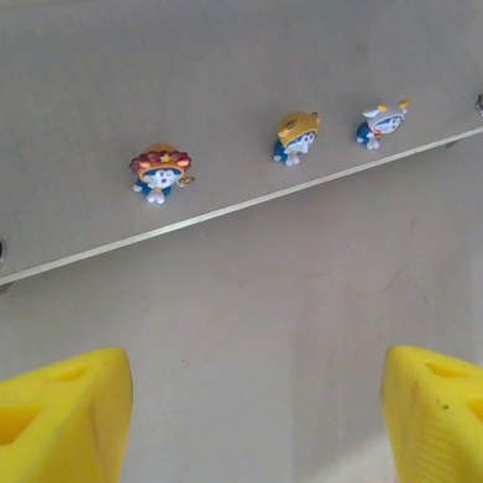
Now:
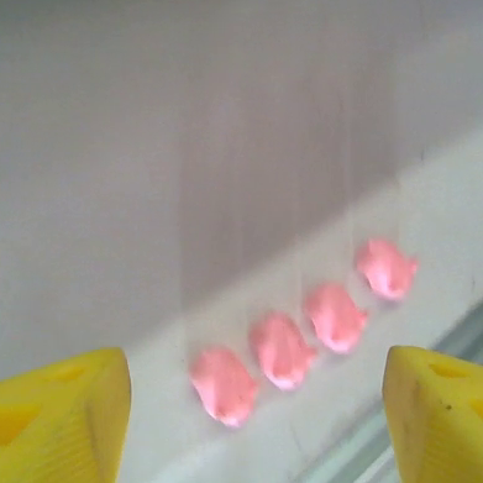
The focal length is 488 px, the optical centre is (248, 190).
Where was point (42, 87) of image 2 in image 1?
[195, 289]
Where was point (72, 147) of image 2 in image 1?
[214, 338]
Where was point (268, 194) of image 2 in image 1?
[364, 382]
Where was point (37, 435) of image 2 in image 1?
on the gripper
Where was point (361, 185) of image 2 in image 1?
hidden
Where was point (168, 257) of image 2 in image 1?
[283, 436]
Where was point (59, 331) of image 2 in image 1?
out of view
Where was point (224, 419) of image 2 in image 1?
out of view
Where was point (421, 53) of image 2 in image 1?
out of view
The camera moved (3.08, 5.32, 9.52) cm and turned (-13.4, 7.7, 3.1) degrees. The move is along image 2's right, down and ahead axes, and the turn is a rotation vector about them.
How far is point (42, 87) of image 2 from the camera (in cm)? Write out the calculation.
Match in image 1: (195, 289)
Lens distortion: small
Without the rotation = (195, 289) rotated by (13.4, -7.7, -3.1) degrees = (131, 179)
Parallax in y = 179 - 87 = 92 px
Pixels from centre = 179 - 190 = -11 px
Depth = (focal length · move down - pixels from centre · move ahead) / parallax = (488 · 5.32 - (-11) · 9.52) / 92 = (2596.16 - (-104.72)) / 92 = 2700.88 / 92 = 29.4 cm
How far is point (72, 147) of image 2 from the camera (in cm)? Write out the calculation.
Match in image 1: (214, 338)
Lens distortion: small
Without the rotation = (214, 338) rotated by (13.4, -7.7, -3.1) degrees = (155, 224)
Parallax in x = 155 - 72 = 83 px
Pixels from centre = 155 - 248 = -93 px
Depth = (focal length · move right - pixels from centre · move ahead) / parallax = (488 · 3.08 - (-93) · 9.52) / 83 = (1503.04 - (-885.36)) / 83 = 2388.4 / 83 = 28.8 cm
